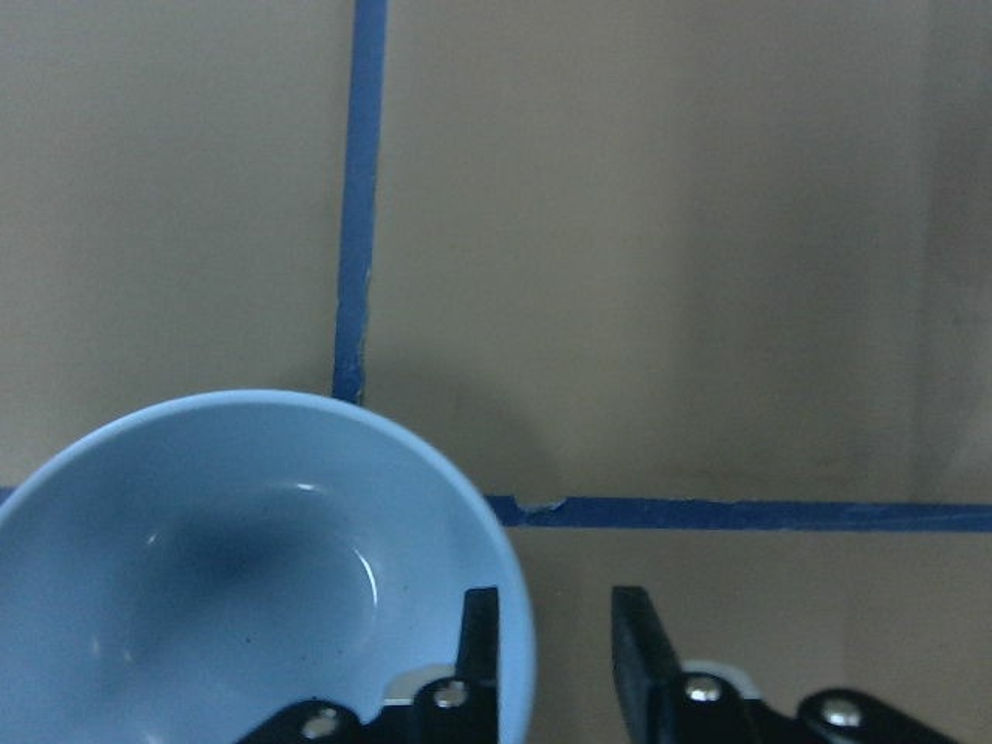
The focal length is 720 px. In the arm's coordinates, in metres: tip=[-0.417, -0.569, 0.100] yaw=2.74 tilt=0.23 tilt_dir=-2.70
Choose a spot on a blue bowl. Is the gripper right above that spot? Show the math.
Blue bowl: pixel (225, 558)
Spot straight below the gripper: (495, 555)
Gap right in the picture ≈ -0.089 m
Gap up in the picture ≈ 0.005 m
Picture right, in the arm's axes = (cos(yaw), sin(yaw)) = (cos(2.74), sin(2.74)) = (-0.920, 0.391)
Picture up, in the arm's axes = (-sin(yaw), cos(yaw)) = (-0.391, -0.920)
Move = gap right · picture right + gap up · picture up = -0.089 · (-0.920, 0.391) + 0.005 · (-0.391, -0.920) = (0.080, -0.039) m
Goal = tip + move = (-0.417, -0.569) + (0.080, -0.039) = (-0.337, -0.608) m
Distance to move = √(0.080² + (-0.039)²) = 0.089 m
Lined up (within 0.02 m)? 0.089 ≥ 0.02, so no
